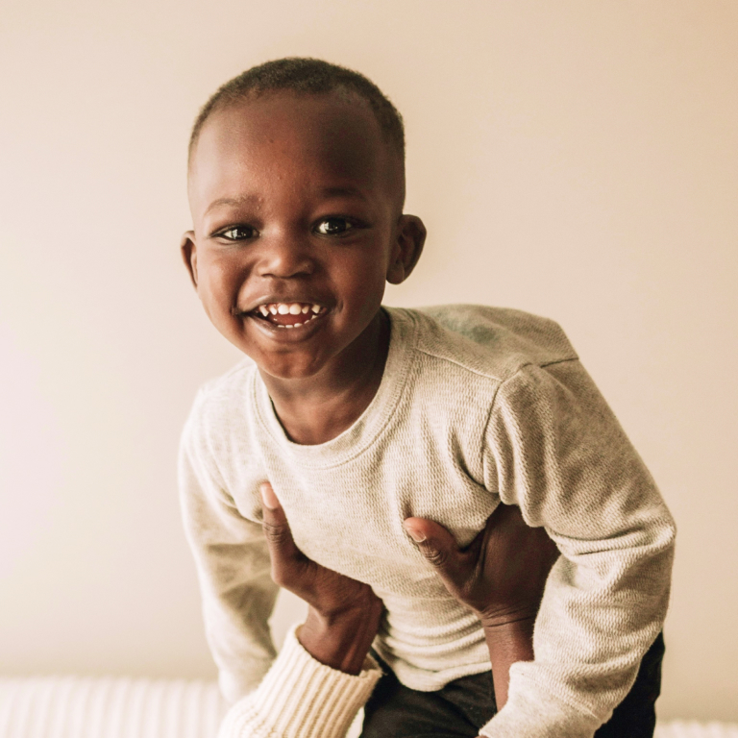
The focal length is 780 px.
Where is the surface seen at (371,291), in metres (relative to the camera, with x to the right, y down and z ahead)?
(0.00, -0.06, 0.59)

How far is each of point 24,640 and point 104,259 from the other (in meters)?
0.75

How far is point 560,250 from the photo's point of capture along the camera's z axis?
1069 mm

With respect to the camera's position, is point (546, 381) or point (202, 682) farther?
point (202, 682)

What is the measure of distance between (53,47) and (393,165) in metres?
0.65

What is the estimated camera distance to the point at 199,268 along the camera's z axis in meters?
0.63

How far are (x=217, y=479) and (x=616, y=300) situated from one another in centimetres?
62

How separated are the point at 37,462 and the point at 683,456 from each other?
3.31 feet

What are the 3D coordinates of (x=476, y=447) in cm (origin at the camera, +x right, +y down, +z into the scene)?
(9, 6, 64)

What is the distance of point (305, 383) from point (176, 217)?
0.50 meters

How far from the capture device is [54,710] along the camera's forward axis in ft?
4.08

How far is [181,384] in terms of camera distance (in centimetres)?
119

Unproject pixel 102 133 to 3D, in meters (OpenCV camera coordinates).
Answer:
(-0.36, -0.32, 1.05)

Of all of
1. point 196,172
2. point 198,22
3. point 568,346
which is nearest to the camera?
point 196,172

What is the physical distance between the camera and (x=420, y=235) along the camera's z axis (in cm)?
67

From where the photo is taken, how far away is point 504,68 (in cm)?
100

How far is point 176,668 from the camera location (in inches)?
56.1

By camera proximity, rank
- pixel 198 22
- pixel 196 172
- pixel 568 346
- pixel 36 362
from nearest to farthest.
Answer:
1. pixel 196 172
2. pixel 568 346
3. pixel 198 22
4. pixel 36 362

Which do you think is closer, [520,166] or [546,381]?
[546,381]

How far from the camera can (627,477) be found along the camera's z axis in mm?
654

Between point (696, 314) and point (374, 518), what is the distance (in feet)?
2.04

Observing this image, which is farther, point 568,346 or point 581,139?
point 581,139

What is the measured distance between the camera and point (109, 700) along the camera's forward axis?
1.26 meters
